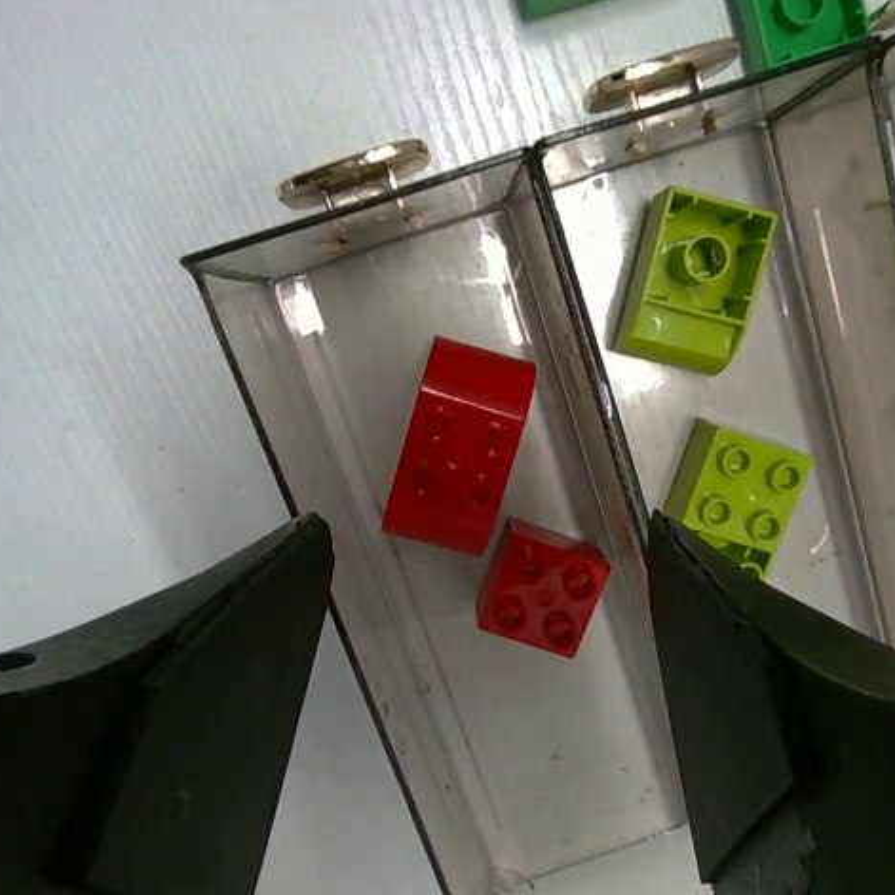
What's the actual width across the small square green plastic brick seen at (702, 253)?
Looks like 35 mm.
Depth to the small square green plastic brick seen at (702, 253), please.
I'd say 214 mm.
